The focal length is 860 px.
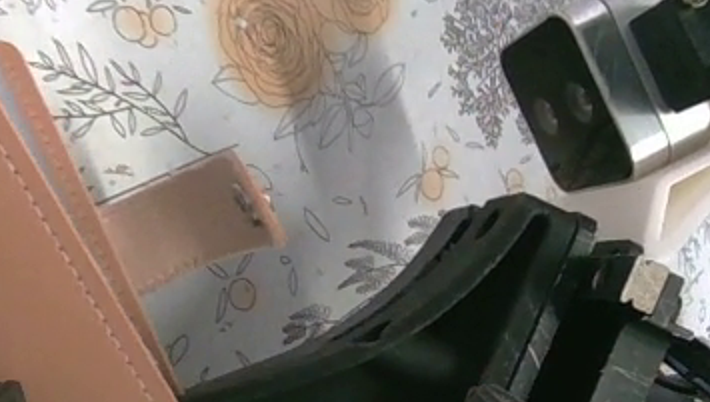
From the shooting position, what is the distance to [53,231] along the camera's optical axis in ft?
0.487

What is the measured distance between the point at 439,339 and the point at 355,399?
0.021 metres

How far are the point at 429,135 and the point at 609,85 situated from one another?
4.37 inches

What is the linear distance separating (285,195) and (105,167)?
2.30 inches

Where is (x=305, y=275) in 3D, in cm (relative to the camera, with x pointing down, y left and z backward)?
(2.2, 1.5, -25.3)

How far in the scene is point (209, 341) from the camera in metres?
0.225

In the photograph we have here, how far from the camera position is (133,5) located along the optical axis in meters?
0.223

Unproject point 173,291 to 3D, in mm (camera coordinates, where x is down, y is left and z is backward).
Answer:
(23, 48, -220)

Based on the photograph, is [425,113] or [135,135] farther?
[425,113]

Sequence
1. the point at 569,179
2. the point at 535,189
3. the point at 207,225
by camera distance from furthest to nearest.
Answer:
the point at 535,189
the point at 569,179
the point at 207,225

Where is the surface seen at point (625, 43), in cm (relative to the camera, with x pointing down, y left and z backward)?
(-3.3, -5.6, -19.3)

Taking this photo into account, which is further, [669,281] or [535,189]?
[535,189]

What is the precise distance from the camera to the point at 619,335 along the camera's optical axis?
0.162 m

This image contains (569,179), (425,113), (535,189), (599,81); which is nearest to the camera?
(599,81)

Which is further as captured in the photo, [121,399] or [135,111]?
[135,111]

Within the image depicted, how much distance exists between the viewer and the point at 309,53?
26.5 cm

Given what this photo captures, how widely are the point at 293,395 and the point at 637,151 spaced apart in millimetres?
90

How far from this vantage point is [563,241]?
172 mm

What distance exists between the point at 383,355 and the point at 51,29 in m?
0.112

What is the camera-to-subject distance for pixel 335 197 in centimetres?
26.5

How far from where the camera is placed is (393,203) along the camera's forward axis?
0.928ft

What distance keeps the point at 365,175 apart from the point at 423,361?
0.112 metres

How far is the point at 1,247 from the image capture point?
0.145 meters
